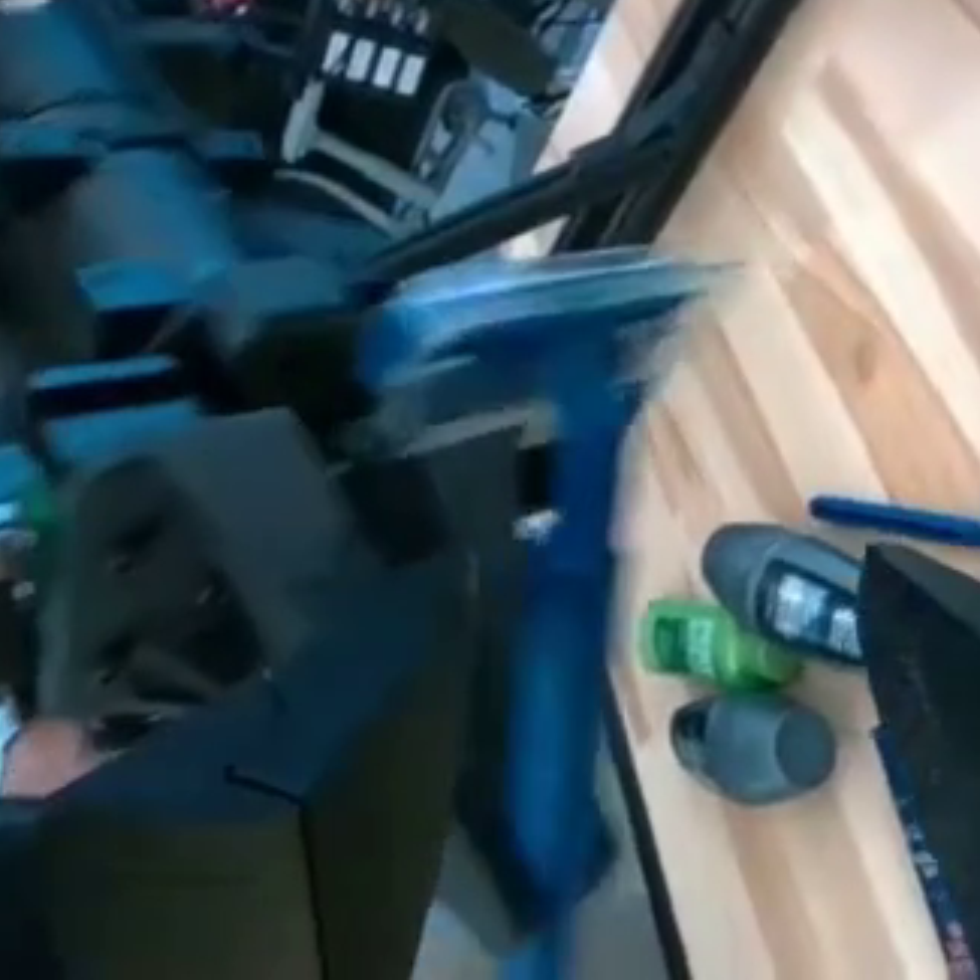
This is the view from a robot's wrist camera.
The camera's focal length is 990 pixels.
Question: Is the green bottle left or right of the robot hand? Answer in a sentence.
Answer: With the gripper as reference, the green bottle sits to the right.

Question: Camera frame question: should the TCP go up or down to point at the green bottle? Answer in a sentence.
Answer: For pointing at the green bottle, the required shift in the wrist image is down.

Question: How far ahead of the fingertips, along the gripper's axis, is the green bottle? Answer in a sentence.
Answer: Projected onto the approach axis, the distance from the fingertips to the green bottle comes to 293 millimeters.

